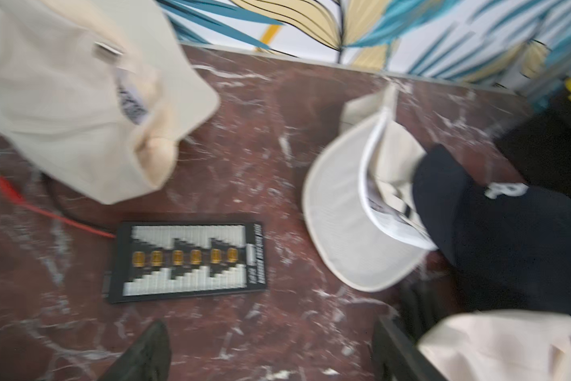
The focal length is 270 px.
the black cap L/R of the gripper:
right
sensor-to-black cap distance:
11.9 inches
